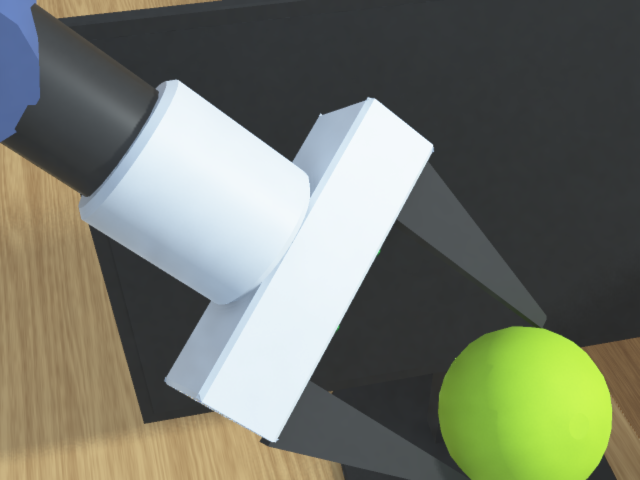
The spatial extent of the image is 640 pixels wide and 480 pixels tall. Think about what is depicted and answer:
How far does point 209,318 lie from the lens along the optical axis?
33.2 centimetres

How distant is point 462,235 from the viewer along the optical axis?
366mm

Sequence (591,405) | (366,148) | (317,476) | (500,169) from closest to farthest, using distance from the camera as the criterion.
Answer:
(366,148) < (591,405) < (500,169) < (317,476)

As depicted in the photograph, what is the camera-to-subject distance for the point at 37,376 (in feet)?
2.604

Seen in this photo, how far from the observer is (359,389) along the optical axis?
766mm

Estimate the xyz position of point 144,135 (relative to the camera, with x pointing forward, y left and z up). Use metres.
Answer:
(0.282, 0.058, 0.035)

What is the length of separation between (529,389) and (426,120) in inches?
7.02

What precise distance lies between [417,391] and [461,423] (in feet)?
1.355

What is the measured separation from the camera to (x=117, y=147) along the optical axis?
0.934ft

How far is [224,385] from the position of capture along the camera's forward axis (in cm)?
29.8

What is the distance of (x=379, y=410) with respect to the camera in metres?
0.750

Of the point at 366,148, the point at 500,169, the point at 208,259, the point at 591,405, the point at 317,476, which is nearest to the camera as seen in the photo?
the point at 208,259

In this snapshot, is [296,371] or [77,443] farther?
[77,443]

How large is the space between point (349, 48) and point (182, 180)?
0.560 ft

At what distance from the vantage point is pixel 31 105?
0.274 metres

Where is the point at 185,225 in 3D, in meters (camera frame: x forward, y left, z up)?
(0.291, 0.046, 0.005)

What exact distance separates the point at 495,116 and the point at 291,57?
0.415ft

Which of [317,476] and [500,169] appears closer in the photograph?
[500,169]

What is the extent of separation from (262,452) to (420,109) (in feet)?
1.270

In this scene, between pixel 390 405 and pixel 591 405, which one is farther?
pixel 390 405

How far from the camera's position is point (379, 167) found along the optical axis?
0.327m

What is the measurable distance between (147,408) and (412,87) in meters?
0.300

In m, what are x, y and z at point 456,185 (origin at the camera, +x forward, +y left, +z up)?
(0.506, -0.082, 0.033)
